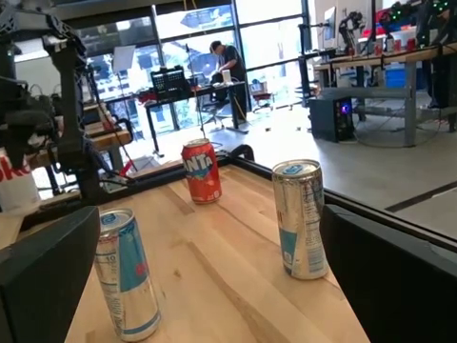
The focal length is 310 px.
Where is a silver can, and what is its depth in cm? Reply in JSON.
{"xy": [296, 174], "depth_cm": 32.6}
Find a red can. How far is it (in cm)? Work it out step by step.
Pixel: (199, 157)
Edge pixels: (195, 140), (208, 202)
Span in pixels = sqrt((208 - 195)^2 + (202 - 140)^2) = 63 px
True span: about 12.6 cm
Depth = focal length * true span / span in pixels = 310 * 12.6 / 63 = 62.0 cm
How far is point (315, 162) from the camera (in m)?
0.35
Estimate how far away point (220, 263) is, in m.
0.43
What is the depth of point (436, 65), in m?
2.83
